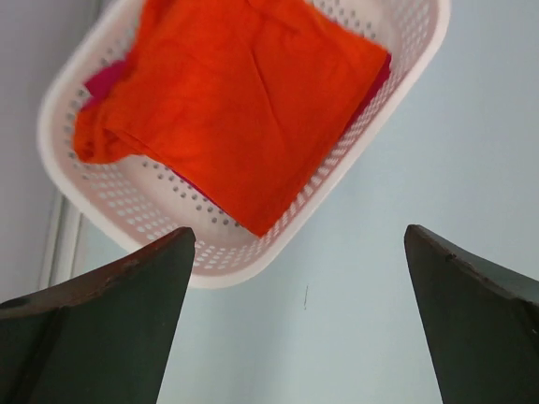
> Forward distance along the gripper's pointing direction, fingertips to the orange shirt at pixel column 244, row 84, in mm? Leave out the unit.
222
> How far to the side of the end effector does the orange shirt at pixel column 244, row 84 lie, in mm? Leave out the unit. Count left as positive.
53
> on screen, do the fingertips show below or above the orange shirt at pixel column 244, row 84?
below
